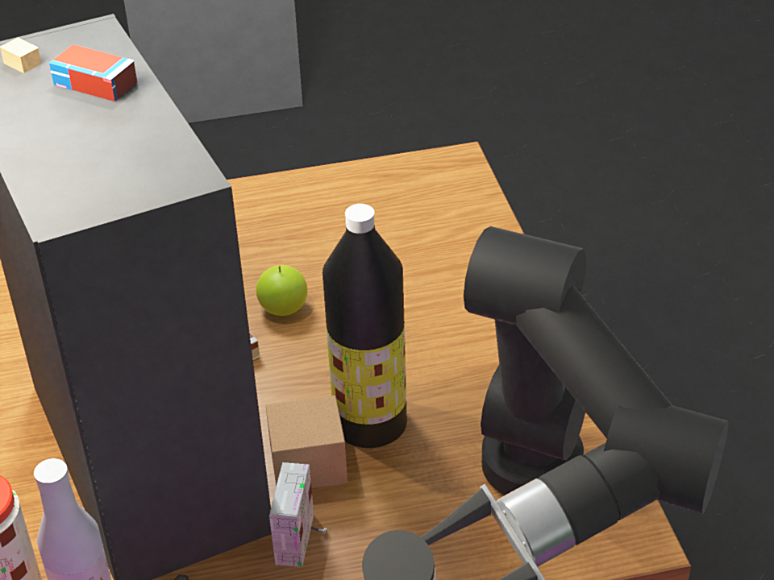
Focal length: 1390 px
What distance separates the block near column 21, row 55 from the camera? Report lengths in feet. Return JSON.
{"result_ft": 4.5}
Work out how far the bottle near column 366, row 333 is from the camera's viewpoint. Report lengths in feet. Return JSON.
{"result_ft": 4.9}
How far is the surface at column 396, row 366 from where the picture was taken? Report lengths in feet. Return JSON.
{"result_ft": 5.1}
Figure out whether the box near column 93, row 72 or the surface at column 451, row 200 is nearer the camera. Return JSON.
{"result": "box near column 93, row 72"}
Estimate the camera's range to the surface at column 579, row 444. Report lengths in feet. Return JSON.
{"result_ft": 5.2}
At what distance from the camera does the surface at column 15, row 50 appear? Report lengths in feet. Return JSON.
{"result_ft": 4.5}
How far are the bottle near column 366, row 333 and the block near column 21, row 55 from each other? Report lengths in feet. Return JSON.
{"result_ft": 1.5}
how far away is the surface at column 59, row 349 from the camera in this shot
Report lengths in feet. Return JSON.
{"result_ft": 4.1}
